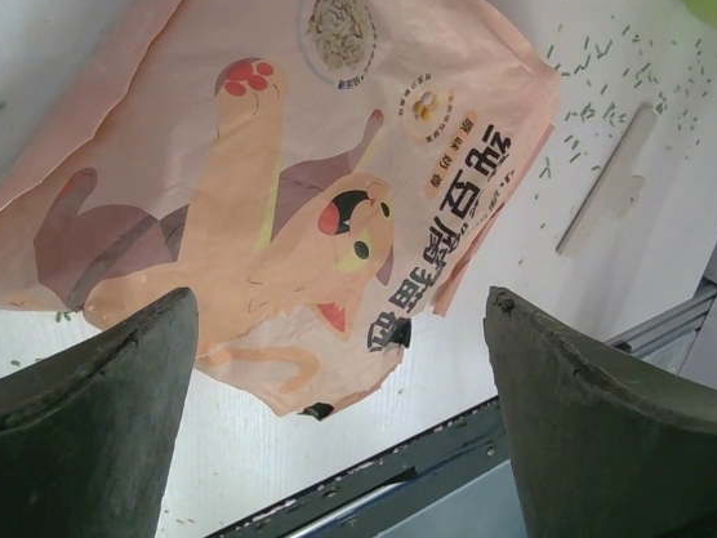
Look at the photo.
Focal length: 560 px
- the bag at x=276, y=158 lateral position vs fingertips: left: 2.8 cm
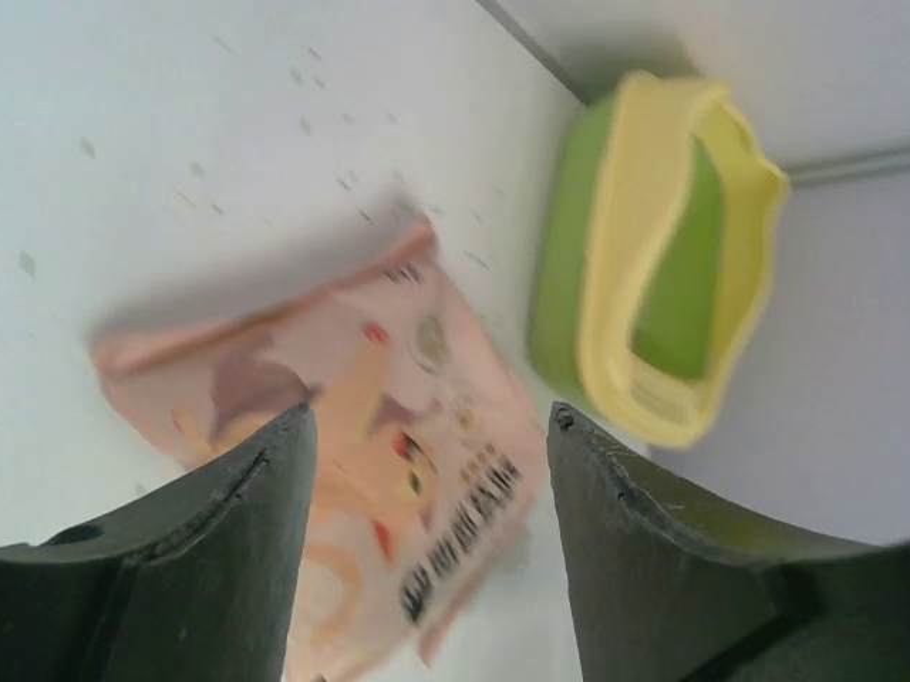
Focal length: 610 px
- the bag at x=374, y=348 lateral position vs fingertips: left: 4.1 cm
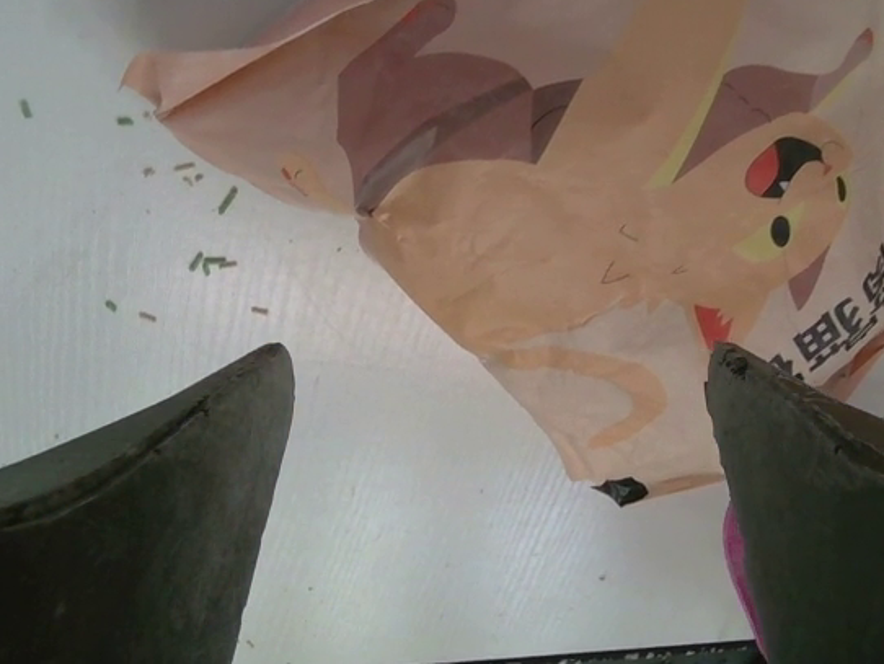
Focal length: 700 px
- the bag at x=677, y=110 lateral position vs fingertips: right: 5.0 cm
